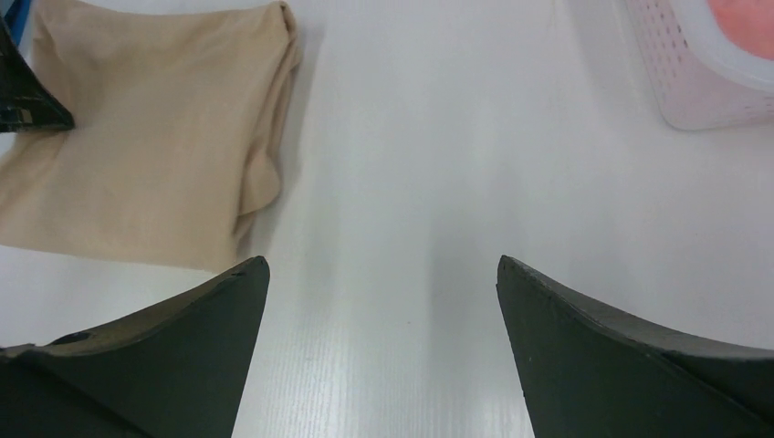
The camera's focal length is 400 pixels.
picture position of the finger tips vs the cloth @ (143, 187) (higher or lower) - lower
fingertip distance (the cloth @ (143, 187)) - 263 mm
